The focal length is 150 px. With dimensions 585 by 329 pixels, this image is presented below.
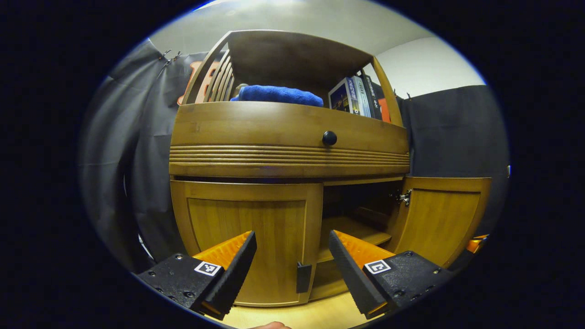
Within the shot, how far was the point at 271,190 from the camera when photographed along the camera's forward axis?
218mm

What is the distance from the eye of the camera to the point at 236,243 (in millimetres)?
112

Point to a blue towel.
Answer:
(274, 95)

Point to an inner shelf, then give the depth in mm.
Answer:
[352, 228], 404 mm

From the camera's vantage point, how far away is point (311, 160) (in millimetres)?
226

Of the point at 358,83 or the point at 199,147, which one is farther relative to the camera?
the point at 358,83

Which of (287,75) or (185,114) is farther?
(287,75)

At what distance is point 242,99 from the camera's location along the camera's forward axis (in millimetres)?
230

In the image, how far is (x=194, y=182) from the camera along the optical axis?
0.185 m

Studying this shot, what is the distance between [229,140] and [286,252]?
0.242m

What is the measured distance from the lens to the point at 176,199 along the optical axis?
17.7 cm

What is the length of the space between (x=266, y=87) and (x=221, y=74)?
25.9 centimetres

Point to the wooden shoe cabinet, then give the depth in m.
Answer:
(288, 155), 0.218 m

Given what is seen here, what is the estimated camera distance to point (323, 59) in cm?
40.8

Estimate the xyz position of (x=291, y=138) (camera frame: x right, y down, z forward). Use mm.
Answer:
(-1, -49, 222)

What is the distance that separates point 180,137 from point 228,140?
85 mm

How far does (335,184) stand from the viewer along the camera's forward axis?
244 millimetres

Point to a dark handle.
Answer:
(303, 277)

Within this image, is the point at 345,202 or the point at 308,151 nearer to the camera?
the point at 308,151

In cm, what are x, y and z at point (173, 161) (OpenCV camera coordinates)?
(-18.4, -0.9, 17.2)

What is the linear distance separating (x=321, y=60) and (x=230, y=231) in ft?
2.176

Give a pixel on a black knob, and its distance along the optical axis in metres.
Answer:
[329,138], 0.224 metres
